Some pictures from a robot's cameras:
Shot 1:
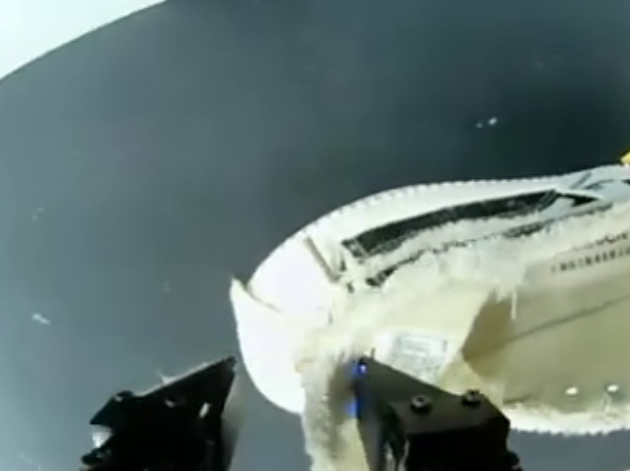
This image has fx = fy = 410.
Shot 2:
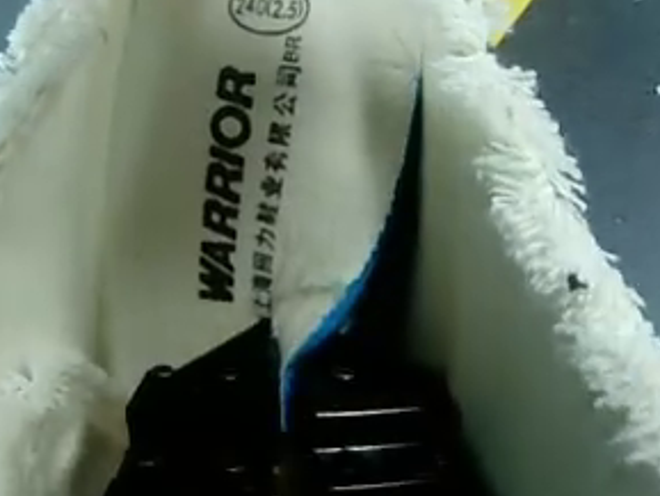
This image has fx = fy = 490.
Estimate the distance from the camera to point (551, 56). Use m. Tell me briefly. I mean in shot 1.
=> Around 0.187m.
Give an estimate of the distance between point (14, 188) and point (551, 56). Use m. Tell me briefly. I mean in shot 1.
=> Estimated: 0.350m.
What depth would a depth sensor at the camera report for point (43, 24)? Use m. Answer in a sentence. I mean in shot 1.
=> I'd say 0.172m.
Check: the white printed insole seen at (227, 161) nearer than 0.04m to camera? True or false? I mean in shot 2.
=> False.
